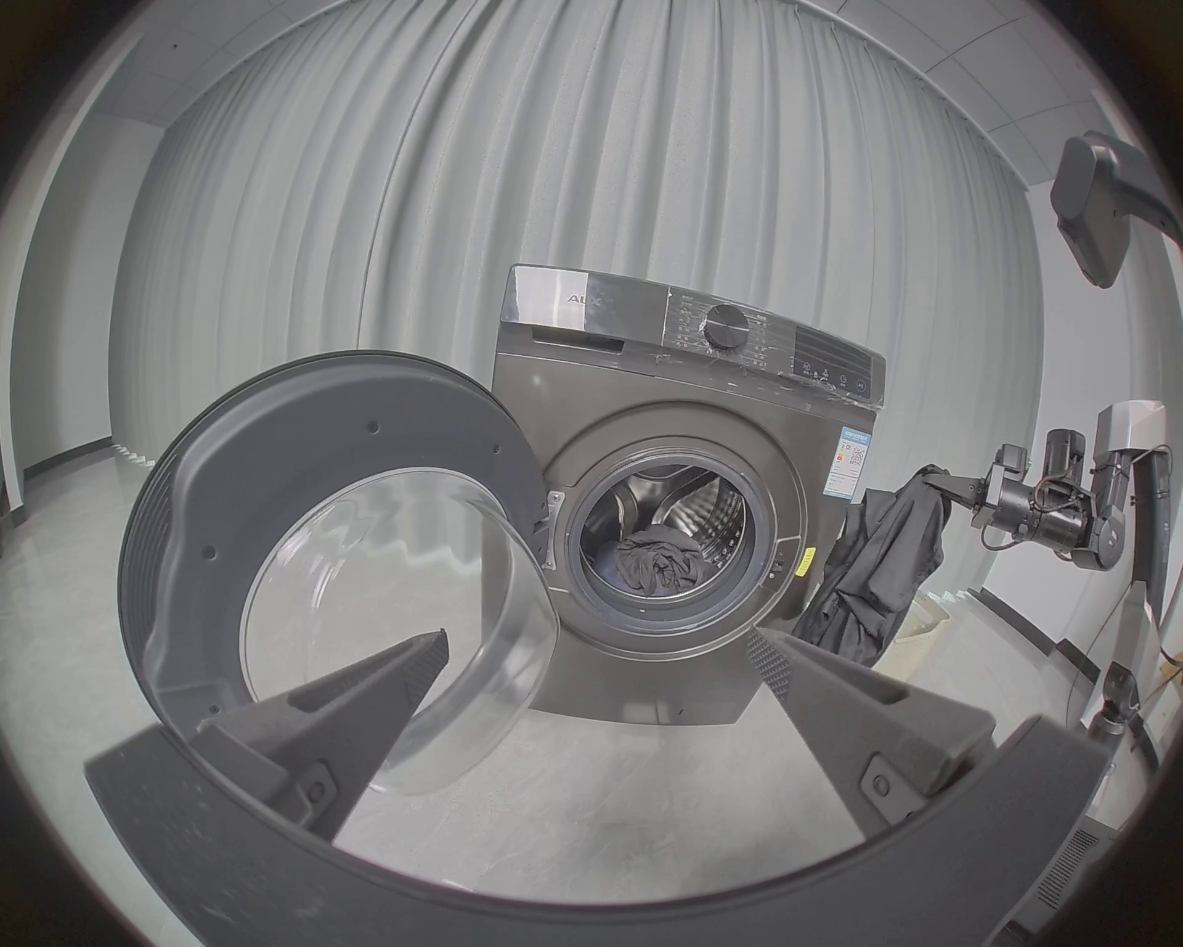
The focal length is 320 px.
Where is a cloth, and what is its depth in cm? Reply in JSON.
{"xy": [659, 557], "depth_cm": 63.3}
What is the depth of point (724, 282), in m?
0.86
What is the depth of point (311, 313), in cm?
82.6
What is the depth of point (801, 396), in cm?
40.0
